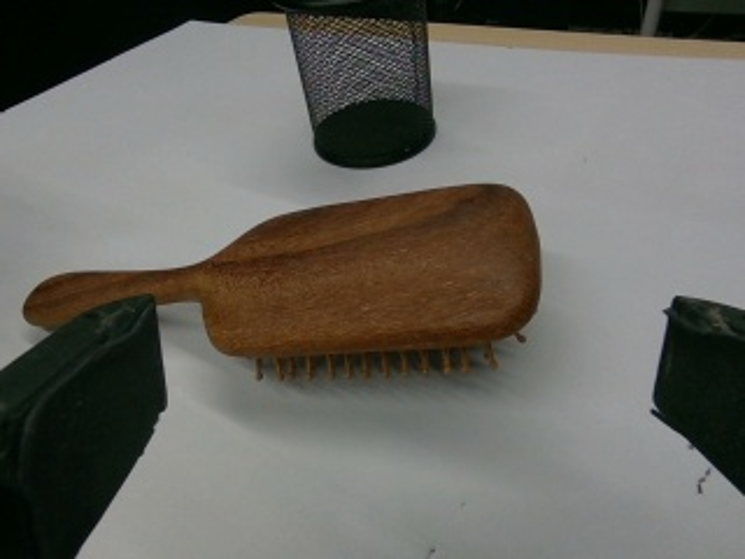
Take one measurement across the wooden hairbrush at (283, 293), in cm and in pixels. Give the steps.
Actual size ≈ 6.7 cm
Edges: (273, 219), (295, 374)
Apparent size = sqrt((295 - 273)^2 + (374 - 219)^2) = 157 px
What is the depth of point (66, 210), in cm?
33.2
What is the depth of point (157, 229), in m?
0.301
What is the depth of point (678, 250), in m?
0.228
